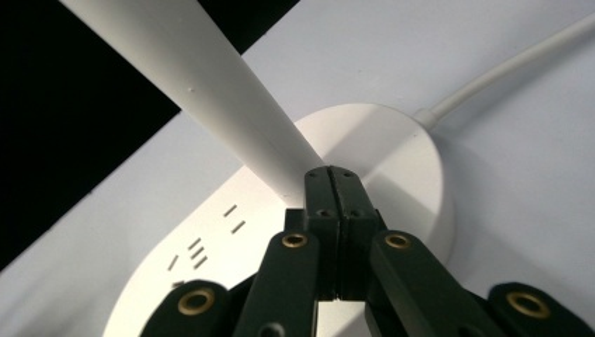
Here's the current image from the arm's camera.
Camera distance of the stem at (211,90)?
7.9 cm
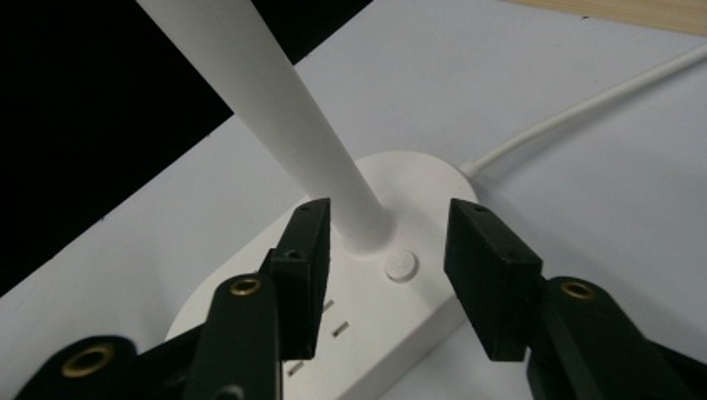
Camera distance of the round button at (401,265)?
15.6 cm
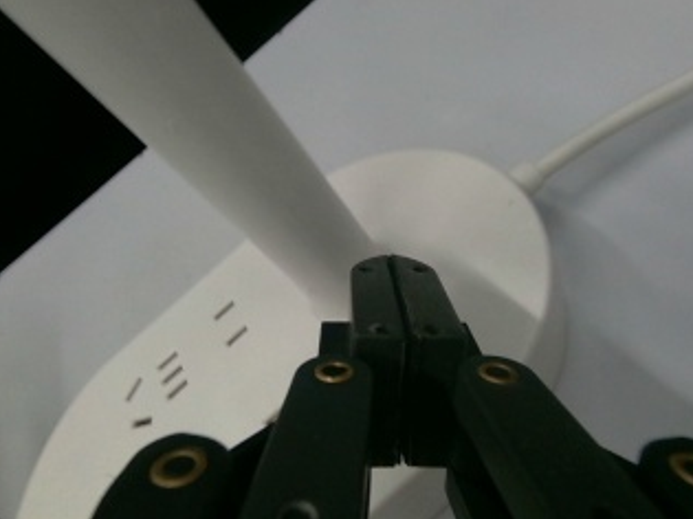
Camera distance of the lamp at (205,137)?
8.2 cm
